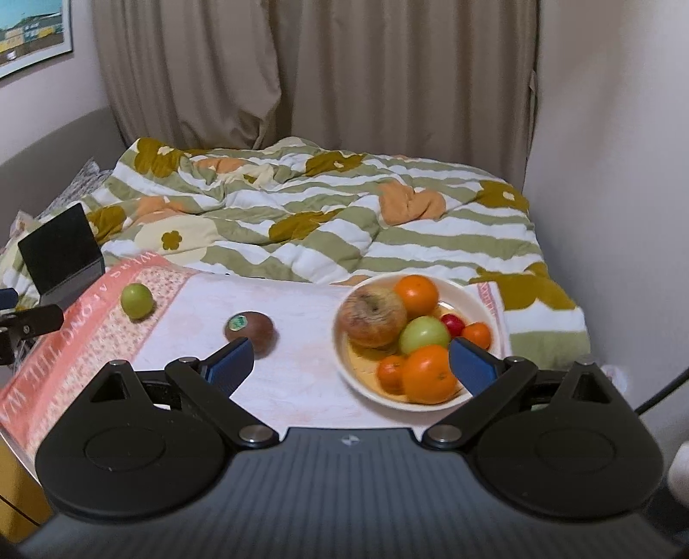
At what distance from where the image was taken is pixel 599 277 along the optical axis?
682mm

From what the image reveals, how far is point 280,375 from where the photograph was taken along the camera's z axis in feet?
1.13

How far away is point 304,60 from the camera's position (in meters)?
1.17

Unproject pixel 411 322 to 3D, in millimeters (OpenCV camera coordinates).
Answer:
(68, 63, 341)

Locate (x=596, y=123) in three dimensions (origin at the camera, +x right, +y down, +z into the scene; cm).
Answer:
(70.9, -40.5, 64.5)

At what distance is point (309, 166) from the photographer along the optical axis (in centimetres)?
119.7

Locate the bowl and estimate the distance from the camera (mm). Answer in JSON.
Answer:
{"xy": [482, 308], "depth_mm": 374}

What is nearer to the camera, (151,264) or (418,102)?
(151,264)

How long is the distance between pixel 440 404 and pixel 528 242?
69.8cm

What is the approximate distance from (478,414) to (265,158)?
4.375 feet

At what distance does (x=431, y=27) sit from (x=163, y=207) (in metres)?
1.24

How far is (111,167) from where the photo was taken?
133.8 cm

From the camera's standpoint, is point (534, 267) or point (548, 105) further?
point (548, 105)

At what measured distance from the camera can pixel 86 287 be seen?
2.367 ft

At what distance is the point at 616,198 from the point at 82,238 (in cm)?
156.8

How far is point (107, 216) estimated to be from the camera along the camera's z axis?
0.91 meters

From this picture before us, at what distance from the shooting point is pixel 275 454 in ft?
0.17

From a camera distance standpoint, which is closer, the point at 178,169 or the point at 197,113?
the point at 178,169

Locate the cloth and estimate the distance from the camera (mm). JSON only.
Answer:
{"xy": [301, 374], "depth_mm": 345}
